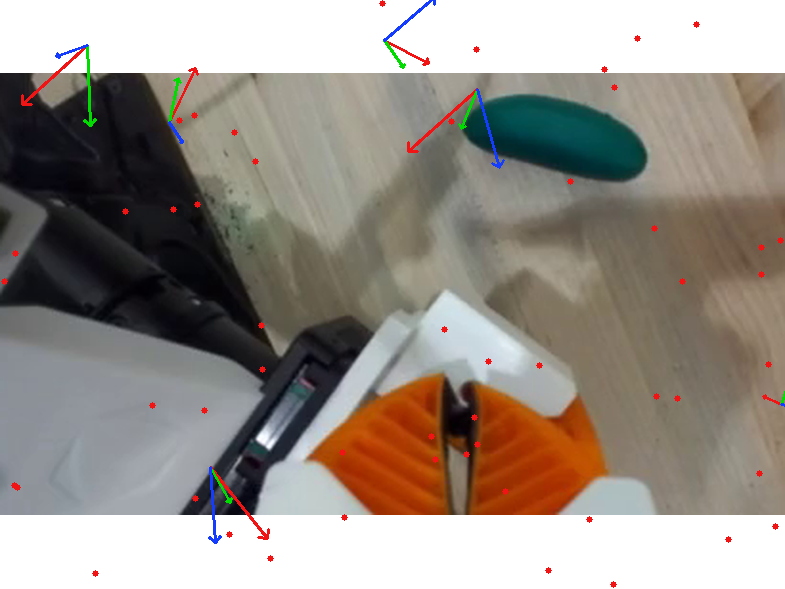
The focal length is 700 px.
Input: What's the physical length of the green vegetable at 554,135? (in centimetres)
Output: 8.9
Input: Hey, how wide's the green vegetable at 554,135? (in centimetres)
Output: 3.1
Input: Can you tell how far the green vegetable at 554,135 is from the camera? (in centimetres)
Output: 33.4
